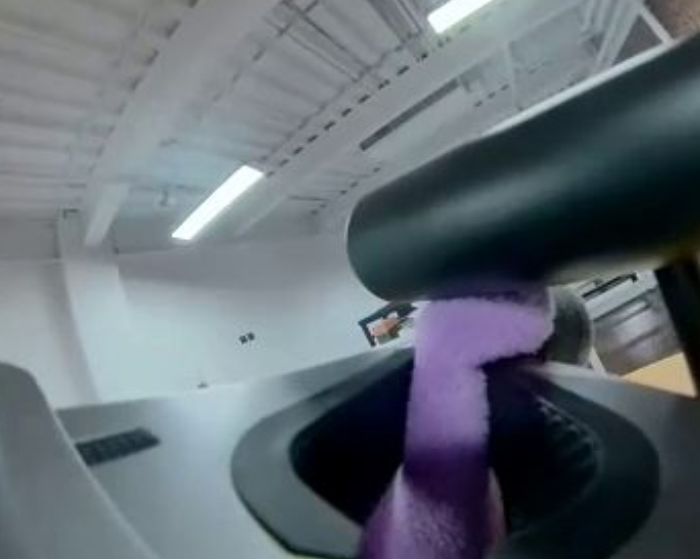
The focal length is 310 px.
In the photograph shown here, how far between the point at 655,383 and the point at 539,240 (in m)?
0.696

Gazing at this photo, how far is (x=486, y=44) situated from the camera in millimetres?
1995

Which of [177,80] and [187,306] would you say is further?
[187,306]

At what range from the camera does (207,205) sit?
8.192 feet

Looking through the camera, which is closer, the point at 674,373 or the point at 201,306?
the point at 674,373

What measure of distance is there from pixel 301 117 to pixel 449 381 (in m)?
3.117

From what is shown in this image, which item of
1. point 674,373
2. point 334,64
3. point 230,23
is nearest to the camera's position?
point 674,373

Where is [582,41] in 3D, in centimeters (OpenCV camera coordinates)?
(265.2, -277.4, 220.9)

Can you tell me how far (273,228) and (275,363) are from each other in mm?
2038

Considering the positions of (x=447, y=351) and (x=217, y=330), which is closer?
(x=447, y=351)

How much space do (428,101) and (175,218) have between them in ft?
10.539

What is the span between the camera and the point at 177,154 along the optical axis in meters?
2.594

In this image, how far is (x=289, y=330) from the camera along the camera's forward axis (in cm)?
447.5

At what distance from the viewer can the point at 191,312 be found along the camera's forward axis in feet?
11.799

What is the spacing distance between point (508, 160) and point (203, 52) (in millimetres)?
1890

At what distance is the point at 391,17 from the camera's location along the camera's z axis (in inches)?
69.38

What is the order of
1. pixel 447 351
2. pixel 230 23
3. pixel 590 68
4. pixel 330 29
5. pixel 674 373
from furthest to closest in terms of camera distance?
pixel 590 68 → pixel 330 29 → pixel 230 23 → pixel 674 373 → pixel 447 351

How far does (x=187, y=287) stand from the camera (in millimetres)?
3662

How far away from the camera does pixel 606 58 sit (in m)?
2.179

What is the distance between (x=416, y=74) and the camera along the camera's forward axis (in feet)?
7.928

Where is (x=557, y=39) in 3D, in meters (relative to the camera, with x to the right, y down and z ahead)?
(2.143, -2.561, 2.128)

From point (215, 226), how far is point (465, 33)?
12.595ft

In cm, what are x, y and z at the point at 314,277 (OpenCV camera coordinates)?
(-58.2, -2.9, 524.1)
